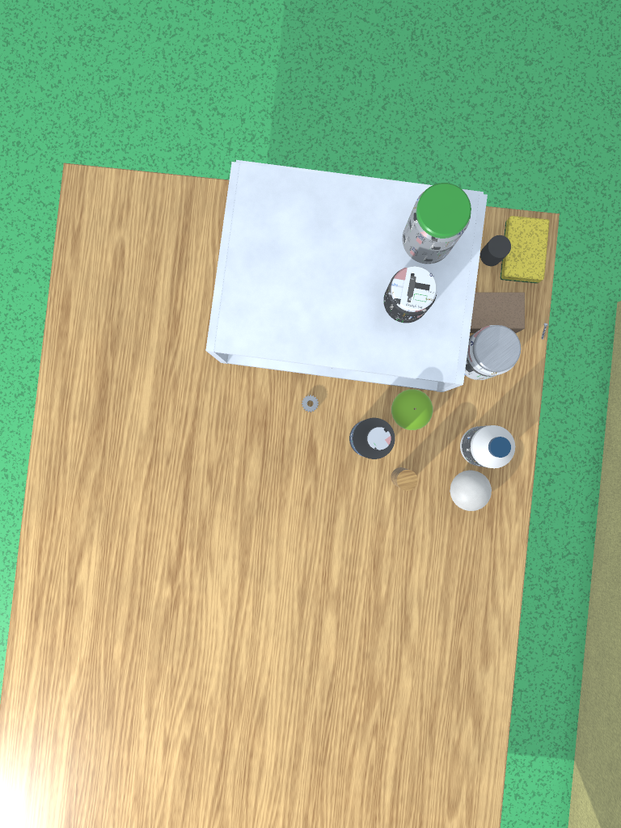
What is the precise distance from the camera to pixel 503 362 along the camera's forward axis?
1.11 meters

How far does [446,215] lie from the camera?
925 mm

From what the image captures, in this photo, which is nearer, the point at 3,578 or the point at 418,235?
the point at 418,235

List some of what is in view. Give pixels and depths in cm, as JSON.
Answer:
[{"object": "sponge", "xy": [525, 249], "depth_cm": 121.2}]

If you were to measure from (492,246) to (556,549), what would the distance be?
0.97 meters

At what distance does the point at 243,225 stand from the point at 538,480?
44.69 inches

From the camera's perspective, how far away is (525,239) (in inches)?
47.72

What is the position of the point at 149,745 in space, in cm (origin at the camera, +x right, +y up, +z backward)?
(-25.9, -53.3, -122.1)

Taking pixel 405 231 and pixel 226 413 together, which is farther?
pixel 226 413

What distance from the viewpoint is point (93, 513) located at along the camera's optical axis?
4.048 ft

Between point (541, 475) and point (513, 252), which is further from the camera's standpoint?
point (541, 475)

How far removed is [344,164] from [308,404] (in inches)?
36.29

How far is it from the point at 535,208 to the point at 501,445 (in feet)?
3.39

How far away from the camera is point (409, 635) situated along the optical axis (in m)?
1.22

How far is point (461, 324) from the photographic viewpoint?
106.6 cm

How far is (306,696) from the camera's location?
1222 millimetres

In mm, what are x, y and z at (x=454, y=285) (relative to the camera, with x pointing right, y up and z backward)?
(202, 181, -1068)

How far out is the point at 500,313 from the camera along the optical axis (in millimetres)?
1189
